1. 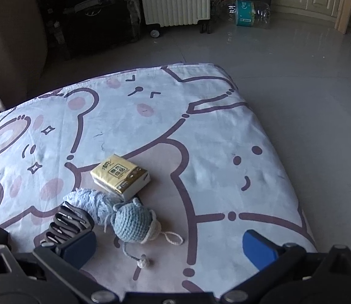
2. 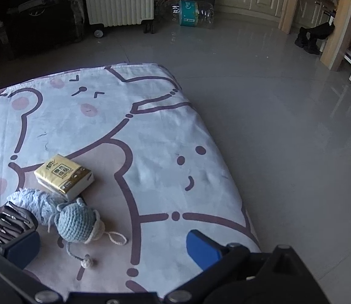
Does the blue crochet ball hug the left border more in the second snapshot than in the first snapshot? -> Yes
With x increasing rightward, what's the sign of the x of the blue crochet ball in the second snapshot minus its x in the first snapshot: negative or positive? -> Negative
